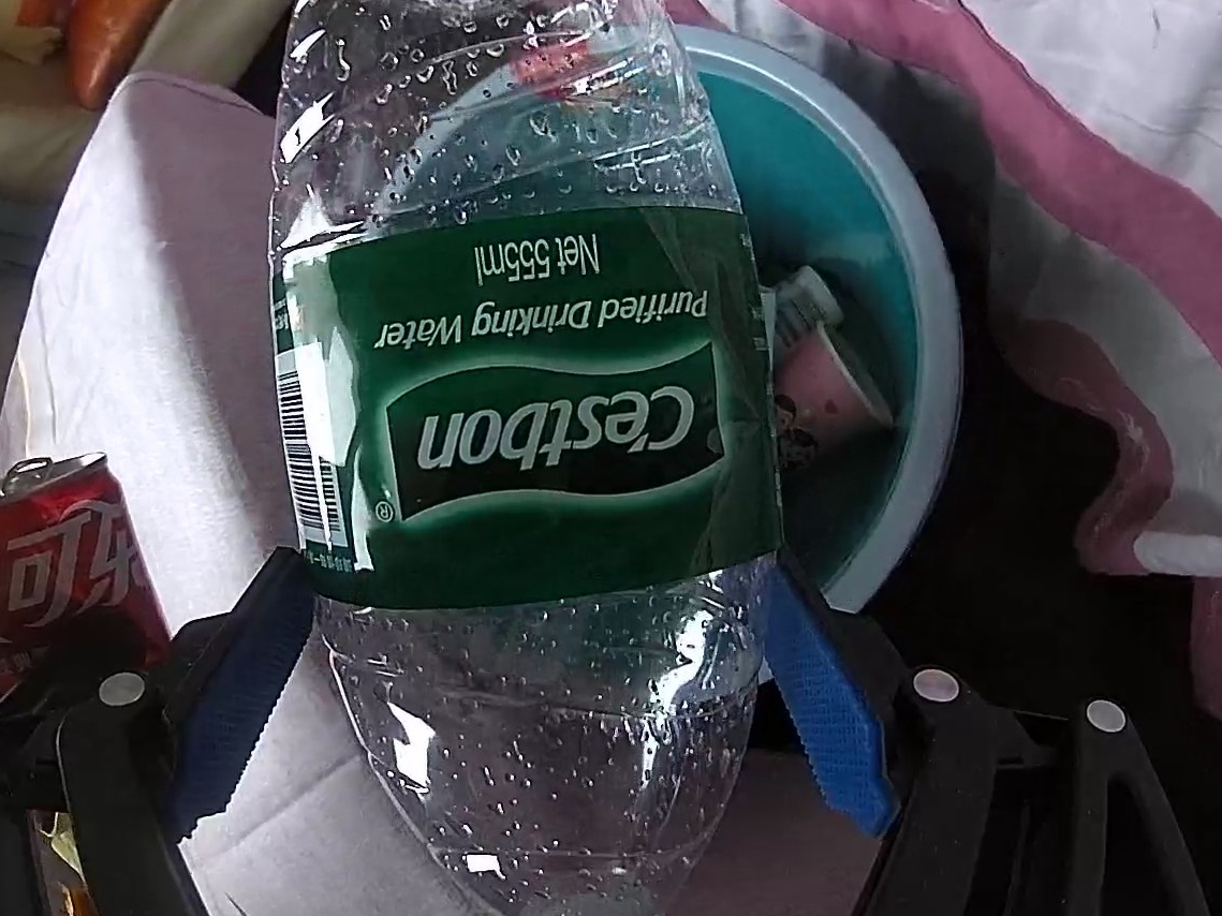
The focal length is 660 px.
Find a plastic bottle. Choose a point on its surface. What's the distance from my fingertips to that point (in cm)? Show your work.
Where the fingertips would meet: pixel (538, 565), depth ≈ 12.9 cm
Plastic bottle: pixel (521, 365), depth ≈ 8.8 cm
Forward = object depth − fingertip depth = 8.8 − 12.9 = -4.1 cm
Right of the fingertips ≈ -0.3 cm
Down from the fingertips ≈ -3.9 cm
Total distance = √(forward² + right² + down²) = √((-4.1)² + (-0.3)² + (-3.9)²) = 5.7 cm
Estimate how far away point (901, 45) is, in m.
0.181
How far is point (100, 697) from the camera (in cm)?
6.7
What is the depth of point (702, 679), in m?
0.093
